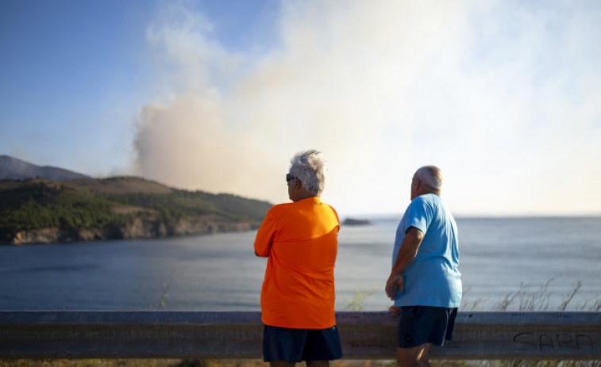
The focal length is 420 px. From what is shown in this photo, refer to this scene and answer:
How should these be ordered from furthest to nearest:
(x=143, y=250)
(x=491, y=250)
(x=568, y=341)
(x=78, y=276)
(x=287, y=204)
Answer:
(x=143, y=250) > (x=491, y=250) > (x=78, y=276) > (x=568, y=341) > (x=287, y=204)

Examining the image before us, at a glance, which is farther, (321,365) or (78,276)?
(78,276)

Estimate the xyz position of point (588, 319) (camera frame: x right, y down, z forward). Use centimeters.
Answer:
(195, 92, 283)

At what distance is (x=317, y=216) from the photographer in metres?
2.46

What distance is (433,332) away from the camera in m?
2.56

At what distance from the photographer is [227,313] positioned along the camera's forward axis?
289cm

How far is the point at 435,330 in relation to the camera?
8.39 ft

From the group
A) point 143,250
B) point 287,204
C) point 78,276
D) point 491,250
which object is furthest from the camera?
point 143,250

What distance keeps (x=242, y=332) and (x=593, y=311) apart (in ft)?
7.97

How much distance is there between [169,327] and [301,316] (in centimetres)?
108

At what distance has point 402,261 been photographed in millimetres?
2510

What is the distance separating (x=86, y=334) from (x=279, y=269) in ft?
5.32

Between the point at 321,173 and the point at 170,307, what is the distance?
2069 centimetres

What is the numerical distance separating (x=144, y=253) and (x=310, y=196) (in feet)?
248

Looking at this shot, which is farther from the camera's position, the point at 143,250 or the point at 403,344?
the point at 143,250

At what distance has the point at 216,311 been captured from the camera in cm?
285

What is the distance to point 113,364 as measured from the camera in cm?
412

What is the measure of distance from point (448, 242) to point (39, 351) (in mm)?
2941

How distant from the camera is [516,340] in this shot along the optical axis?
2.90m

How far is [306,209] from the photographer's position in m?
2.45

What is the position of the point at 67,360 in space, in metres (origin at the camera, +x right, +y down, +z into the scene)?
(-2.25, 1.71, 4.04)

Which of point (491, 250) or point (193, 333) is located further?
point (491, 250)

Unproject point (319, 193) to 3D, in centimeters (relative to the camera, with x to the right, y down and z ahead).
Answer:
(12, 6, 254)
